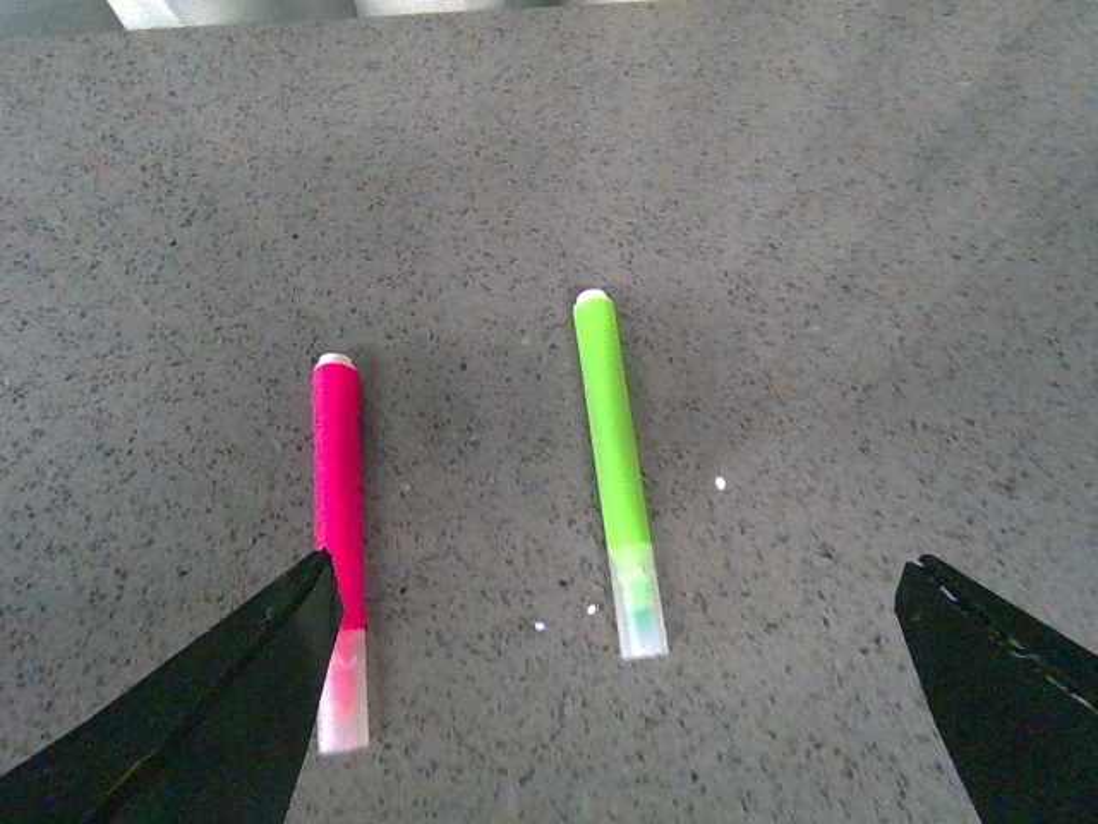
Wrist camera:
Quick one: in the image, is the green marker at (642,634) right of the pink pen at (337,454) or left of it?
right
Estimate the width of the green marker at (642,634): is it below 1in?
yep
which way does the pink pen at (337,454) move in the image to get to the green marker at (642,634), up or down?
down
